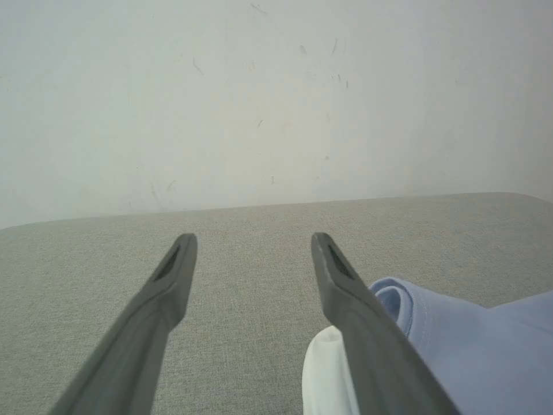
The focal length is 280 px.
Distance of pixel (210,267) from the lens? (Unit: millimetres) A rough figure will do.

318 mm.

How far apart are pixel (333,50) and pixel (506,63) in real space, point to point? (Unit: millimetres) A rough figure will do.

411 mm.

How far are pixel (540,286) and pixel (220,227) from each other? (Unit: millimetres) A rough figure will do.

388 mm.

